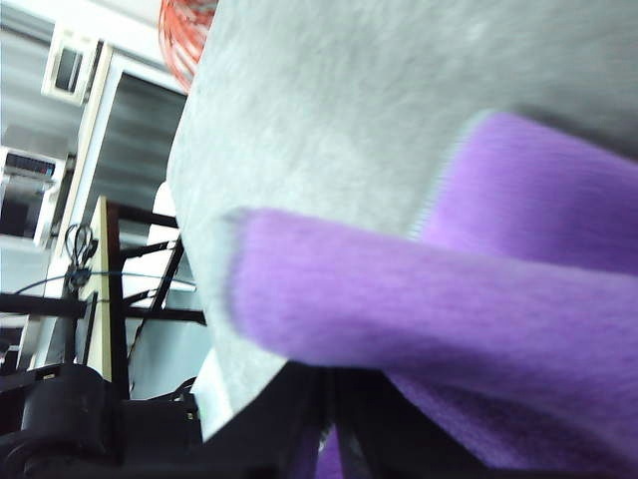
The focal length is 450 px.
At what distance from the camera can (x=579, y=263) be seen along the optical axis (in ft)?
0.435

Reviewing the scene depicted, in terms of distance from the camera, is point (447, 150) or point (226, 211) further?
point (226, 211)

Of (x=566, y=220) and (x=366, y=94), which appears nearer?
(x=566, y=220)

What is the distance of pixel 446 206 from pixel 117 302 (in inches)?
37.49

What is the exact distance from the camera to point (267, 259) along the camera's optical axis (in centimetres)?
9.4

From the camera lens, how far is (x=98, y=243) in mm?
1127

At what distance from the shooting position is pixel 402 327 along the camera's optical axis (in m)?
0.089

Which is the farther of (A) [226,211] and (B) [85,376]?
(A) [226,211]

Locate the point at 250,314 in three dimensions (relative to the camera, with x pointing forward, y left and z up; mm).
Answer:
(93, 16, -16)

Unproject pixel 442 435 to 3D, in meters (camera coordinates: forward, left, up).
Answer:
(0.075, -0.019, -0.032)

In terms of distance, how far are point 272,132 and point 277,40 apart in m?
0.089

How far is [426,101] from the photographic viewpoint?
0.220 meters

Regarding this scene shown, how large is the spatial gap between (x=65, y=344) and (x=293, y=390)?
47.27 inches

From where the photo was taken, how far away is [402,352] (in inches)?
3.56

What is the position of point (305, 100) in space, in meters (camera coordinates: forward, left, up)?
(0.328, 0.016, 0.100)

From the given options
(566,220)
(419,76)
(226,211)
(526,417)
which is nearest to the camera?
(526,417)

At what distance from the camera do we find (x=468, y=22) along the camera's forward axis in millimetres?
207

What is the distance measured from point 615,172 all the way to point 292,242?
0.320 feet

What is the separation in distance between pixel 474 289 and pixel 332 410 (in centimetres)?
4.8

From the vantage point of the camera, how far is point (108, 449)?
1.075 feet

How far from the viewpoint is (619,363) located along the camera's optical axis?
0.298ft

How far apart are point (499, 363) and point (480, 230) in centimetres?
7.7

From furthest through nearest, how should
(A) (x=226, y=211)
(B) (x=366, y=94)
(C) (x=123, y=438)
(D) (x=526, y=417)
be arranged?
1. (A) (x=226, y=211)
2. (C) (x=123, y=438)
3. (B) (x=366, y=94)
4. (D) (x=526, y=417)
